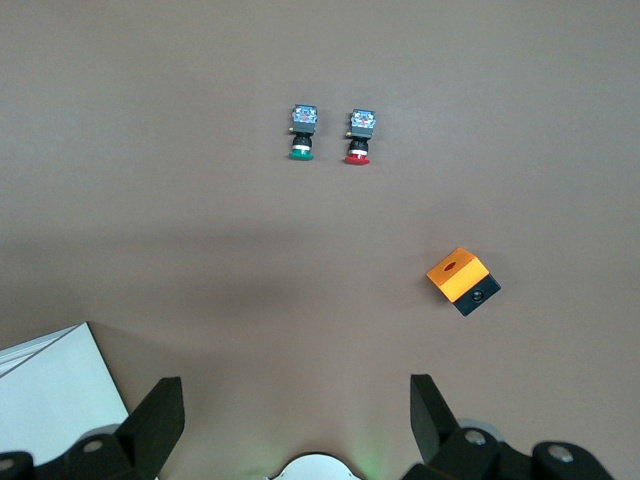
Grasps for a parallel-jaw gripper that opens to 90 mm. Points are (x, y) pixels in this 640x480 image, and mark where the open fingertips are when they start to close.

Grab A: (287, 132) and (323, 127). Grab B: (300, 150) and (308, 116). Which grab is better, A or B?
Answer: A

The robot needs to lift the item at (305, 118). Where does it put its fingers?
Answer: [[287, 132], [321, 135]]

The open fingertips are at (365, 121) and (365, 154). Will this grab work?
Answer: No

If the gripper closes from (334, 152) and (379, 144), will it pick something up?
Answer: Yes

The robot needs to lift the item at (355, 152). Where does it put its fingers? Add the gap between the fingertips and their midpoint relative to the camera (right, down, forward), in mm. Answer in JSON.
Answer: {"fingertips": [[340, 135], [376, 139]], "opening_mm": 58, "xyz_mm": [57, -162, 604]}

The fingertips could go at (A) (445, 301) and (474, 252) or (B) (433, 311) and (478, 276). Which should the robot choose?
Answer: A

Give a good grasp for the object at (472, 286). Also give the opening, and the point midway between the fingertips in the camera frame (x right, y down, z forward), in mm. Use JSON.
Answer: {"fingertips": [[441, 300], [486, 263]], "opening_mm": 90, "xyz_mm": [223, 64, 610]}

